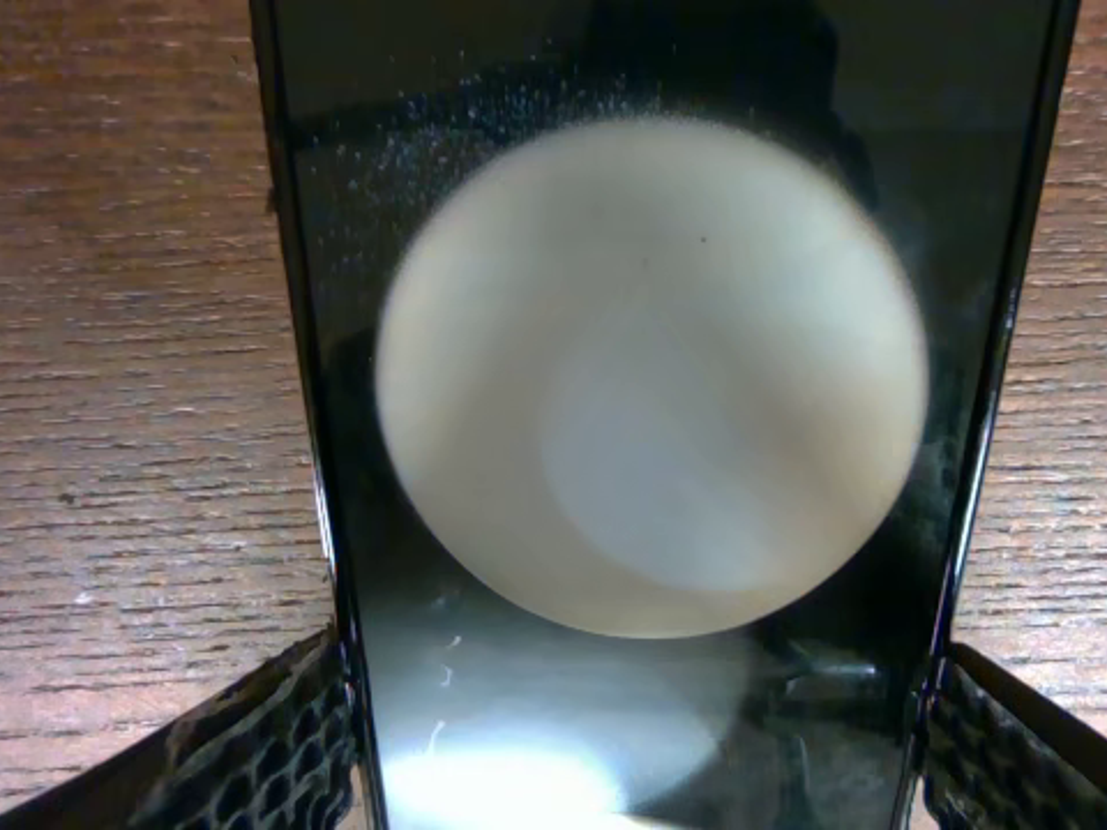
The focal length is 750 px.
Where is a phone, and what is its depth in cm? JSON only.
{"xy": [741, 727], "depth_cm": 10.0}
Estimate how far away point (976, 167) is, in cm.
7.7
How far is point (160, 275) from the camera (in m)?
0.081
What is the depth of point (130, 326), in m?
0.083
